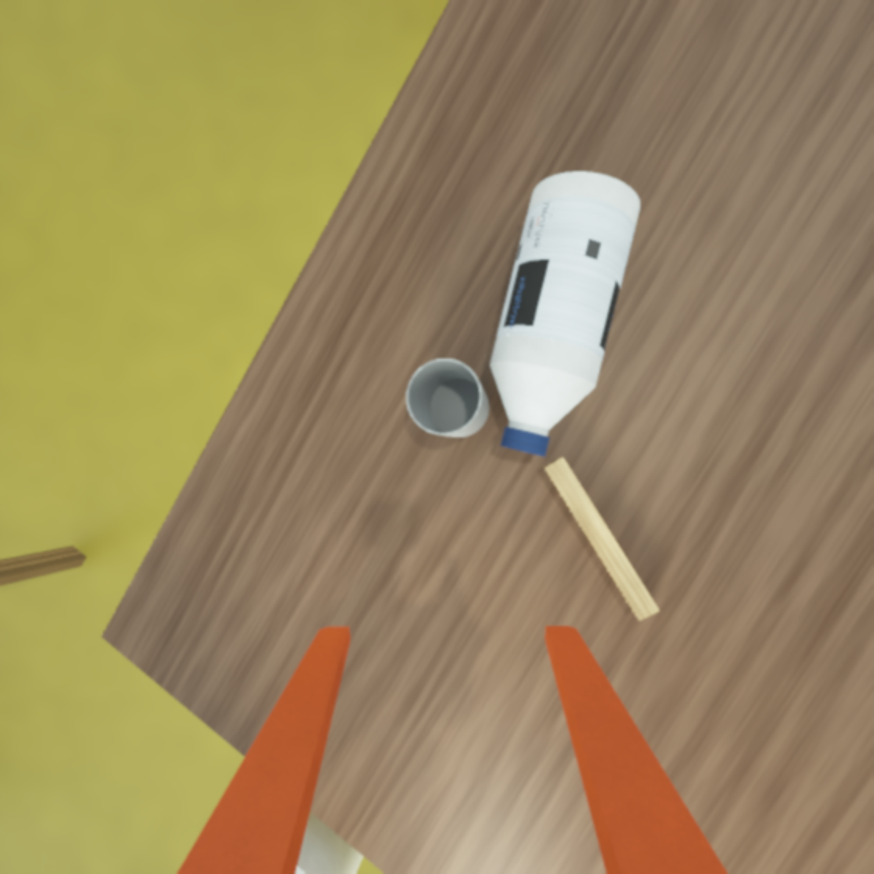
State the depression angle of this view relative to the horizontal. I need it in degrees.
Approximately 78°

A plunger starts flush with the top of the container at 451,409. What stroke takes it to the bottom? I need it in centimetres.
Approximately 6 cm

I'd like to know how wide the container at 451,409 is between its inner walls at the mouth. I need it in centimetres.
Approximately 4 cm

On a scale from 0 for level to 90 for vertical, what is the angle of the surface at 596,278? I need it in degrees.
Approximately 32°

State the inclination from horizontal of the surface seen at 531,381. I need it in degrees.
Approximately 34°

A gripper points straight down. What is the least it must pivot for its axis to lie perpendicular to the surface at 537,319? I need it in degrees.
Approximately 16°

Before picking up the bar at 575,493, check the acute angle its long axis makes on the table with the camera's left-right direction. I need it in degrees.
Approximately 59°

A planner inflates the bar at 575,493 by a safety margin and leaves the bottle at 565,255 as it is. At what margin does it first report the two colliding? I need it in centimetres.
Approximately 1 cm

